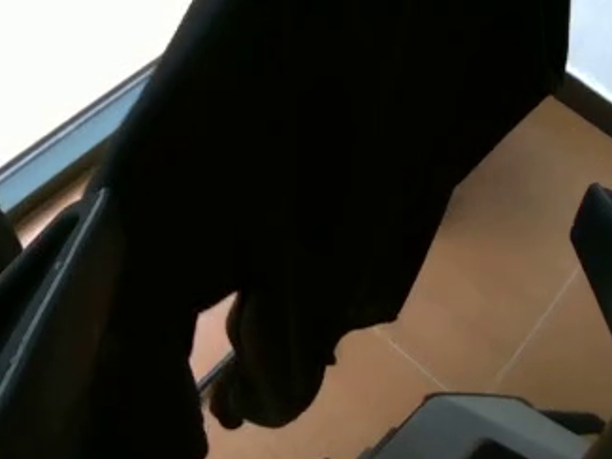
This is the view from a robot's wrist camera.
The camera is separated from pixel <567, 439> by 0.95 m.
The segment joining pixel <503, 354> and pixel <368, 395> has a length of 0.31 m.
From the lens, pixel <368, 395> is about 1.24 m away.
The estimated depth of pixel <503, 354> from the camera is 1.31 m.
